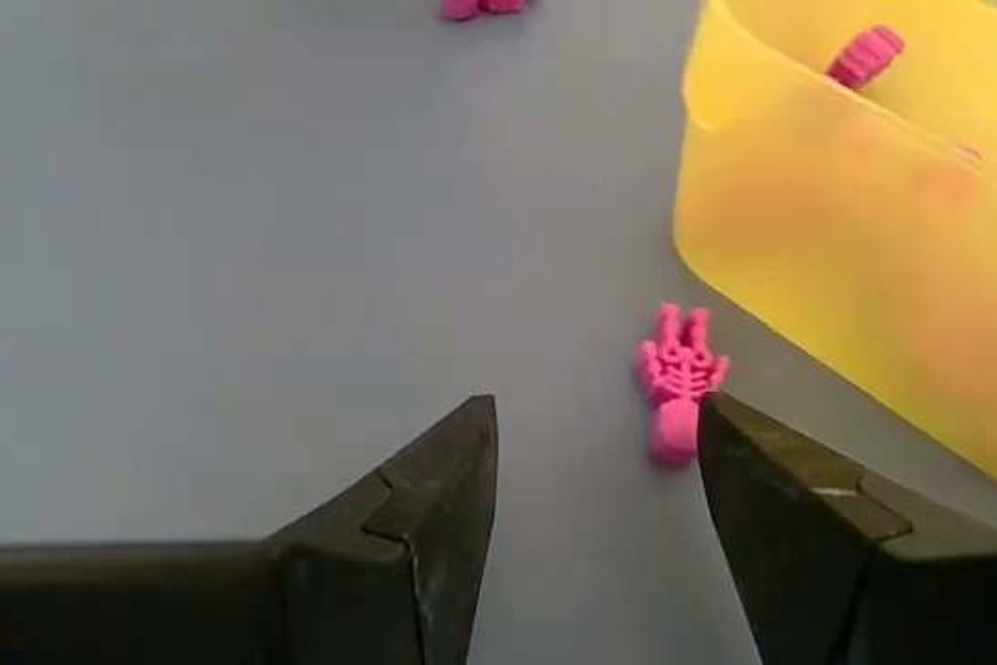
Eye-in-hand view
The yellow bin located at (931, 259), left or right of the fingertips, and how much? 54 mm to the right
